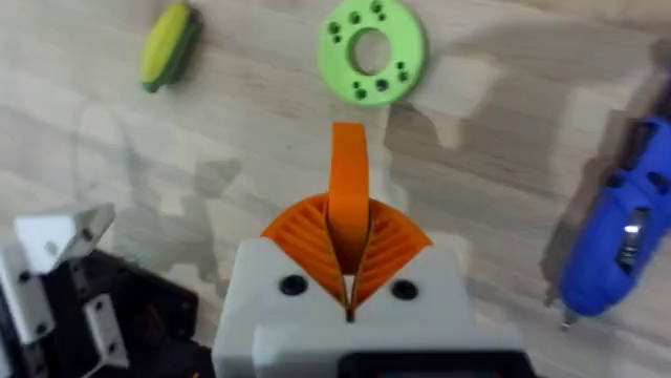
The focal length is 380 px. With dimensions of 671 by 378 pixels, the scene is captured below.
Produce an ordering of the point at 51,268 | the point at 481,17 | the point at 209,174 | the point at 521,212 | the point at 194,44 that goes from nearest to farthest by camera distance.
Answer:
the point at 51,268 → the point at 481,17 → the point at 521,212 → the point at 194,44 → the point at 209,174

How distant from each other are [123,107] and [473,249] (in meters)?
0.397

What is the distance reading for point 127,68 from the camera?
412 millimetres

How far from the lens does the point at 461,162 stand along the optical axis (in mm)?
333

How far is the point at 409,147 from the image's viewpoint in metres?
0.343

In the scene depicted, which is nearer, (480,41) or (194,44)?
(480,41)

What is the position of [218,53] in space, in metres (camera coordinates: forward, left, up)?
(0.376, 0.119, 0.127)

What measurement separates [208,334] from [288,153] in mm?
264

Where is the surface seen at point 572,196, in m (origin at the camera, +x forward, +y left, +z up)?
(0.313, -0.190, -0.011)

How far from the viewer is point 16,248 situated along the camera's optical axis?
0.256 metres

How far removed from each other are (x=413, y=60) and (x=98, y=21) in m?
0.340

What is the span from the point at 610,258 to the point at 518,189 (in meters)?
0.082

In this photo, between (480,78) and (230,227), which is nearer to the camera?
(480,78)

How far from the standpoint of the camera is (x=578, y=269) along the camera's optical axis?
0.289 meters

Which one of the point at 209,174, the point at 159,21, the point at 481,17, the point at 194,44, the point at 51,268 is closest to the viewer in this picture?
the point at 51,268

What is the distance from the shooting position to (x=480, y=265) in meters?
0.349

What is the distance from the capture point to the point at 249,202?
40.8cm

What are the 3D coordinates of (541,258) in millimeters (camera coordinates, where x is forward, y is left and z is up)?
(332, -174, -66)

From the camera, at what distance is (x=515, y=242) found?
335 millimetres

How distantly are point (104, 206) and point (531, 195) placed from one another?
12.94 inches

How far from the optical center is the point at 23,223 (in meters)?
0.253

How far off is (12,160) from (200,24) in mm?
344
